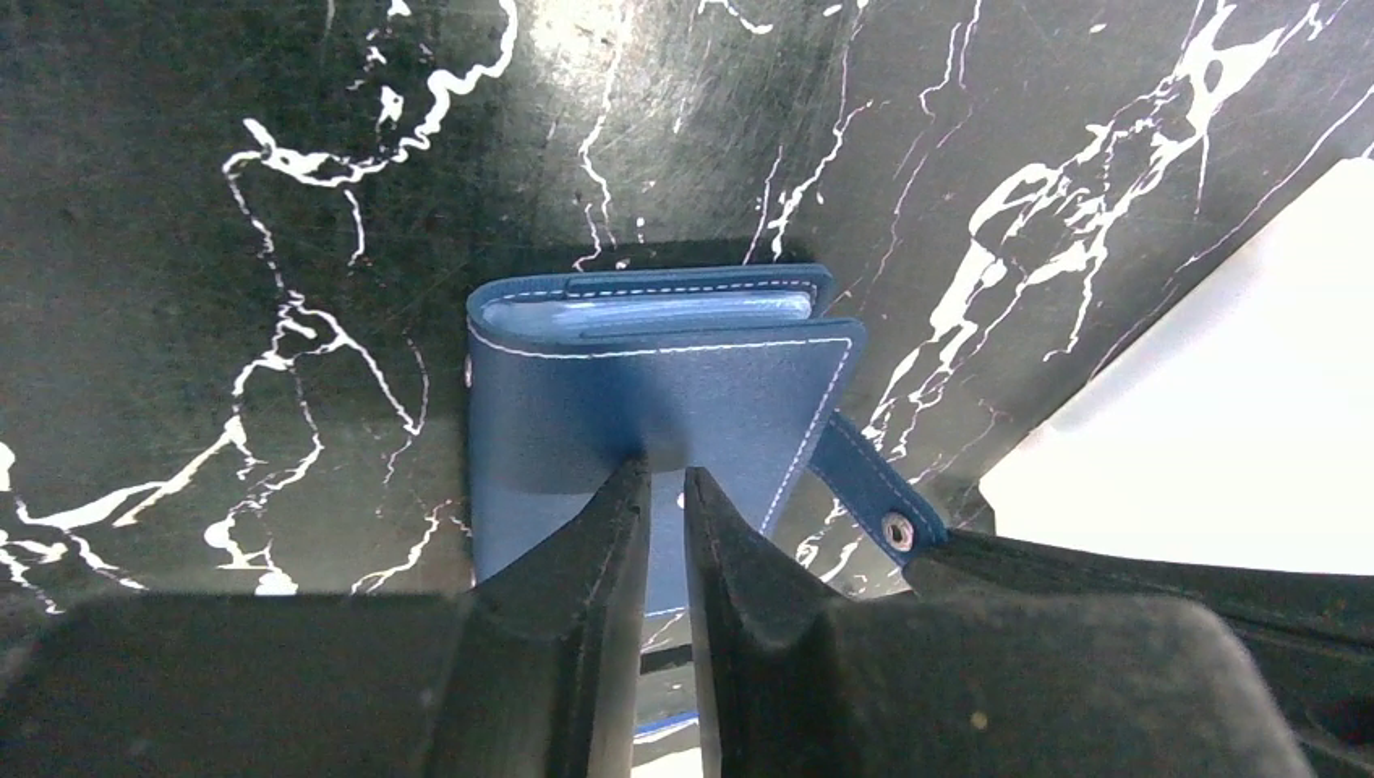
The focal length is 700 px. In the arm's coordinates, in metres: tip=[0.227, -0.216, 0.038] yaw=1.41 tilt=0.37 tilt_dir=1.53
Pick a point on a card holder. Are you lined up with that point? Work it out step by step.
Card holder: pixel (713, 393)
Spot straight below the gripper: (655, 463)
Error right in the picture ≈ 0.012 m
Error up in the picture ≈ 0.018 m
Picture right, in the arm's axes = (cos(yaw), sin(yaw)) = (cos(1.41), sin(1.41)) = (0.160, 0.987)
Picture up, in the arm's axes = (-sin(yaw), cos(yaw)) = (-0.987, 0.160)
Move = error right × picture right + error up × picture up = 0.012 × (0.160, 0.987) + 0.018 × (-0.987, 0.160) = (-0.016, 0.015) m
New position = tip + move = (0.227, -0.216) + (-0.016, 0.015) = (0.211, -0.201) m
Length of the move = √((-0.016)² + 0.015²) = 0.022 m
Lined up (within 0.02 m)? 0.022 ≥ 0.02, so no
